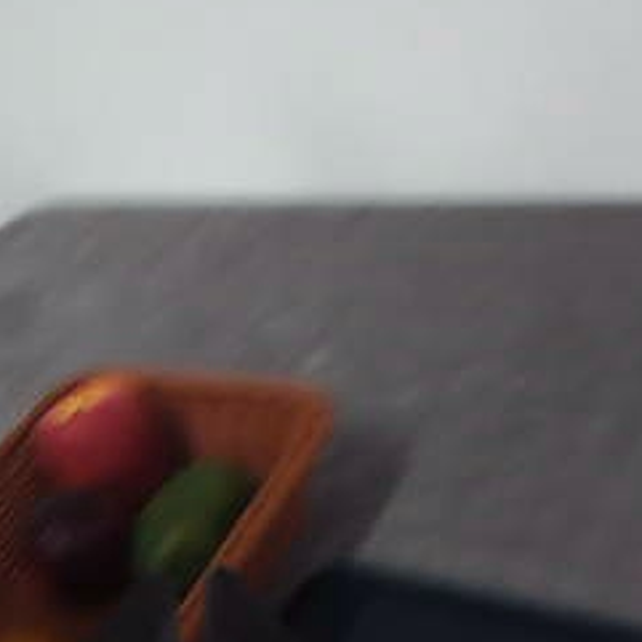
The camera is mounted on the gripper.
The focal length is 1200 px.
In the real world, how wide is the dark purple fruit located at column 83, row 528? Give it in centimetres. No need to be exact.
5 cm
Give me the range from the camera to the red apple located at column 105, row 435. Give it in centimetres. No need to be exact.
64 cm
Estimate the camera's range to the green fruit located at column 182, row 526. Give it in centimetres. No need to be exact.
58 cm
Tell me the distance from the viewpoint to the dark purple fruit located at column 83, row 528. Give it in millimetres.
597 mm
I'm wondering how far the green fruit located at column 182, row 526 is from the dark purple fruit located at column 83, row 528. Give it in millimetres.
52 mm
